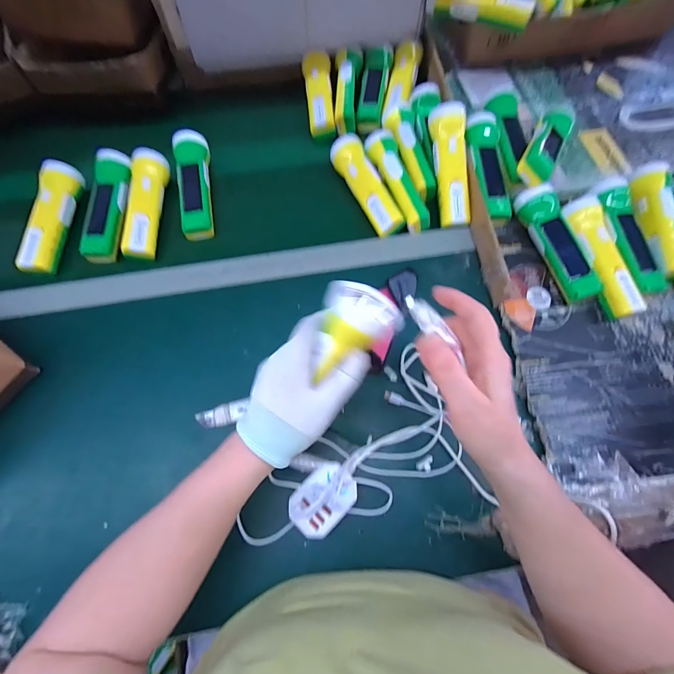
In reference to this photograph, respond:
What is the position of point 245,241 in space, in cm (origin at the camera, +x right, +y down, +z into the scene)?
(-14.6, -15.3, 57.0)

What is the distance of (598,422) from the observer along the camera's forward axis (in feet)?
1.398

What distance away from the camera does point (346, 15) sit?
0.614 m

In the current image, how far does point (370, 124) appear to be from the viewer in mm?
610

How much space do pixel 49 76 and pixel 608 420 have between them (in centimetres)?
97.5

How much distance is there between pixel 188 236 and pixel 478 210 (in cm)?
42.4

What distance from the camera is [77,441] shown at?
0.430 meters

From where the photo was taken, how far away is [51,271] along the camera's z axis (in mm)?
514

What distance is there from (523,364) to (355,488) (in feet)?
0.859

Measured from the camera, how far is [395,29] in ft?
2.093

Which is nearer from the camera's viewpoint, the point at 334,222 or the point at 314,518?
the point at 314,518

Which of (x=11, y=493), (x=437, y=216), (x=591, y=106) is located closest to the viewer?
(x=11, y=493)

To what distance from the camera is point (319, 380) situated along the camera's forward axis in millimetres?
300

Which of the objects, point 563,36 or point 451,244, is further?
point 563,36

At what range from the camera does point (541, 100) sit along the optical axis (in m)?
0.620

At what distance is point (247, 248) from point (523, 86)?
1.878 ft

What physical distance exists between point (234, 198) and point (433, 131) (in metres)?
0.323

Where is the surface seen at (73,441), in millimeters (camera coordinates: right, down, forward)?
(-317, 126, 430)

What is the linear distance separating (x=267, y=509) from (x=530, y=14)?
818 millimetres

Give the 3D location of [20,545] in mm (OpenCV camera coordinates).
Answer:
(-348, 229, 392)

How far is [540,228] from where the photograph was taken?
1.598 feet

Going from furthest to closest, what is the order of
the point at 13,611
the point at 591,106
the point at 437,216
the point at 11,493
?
the point at 591,106, the point at 437,216, the point at 11,493, the point at 13,611
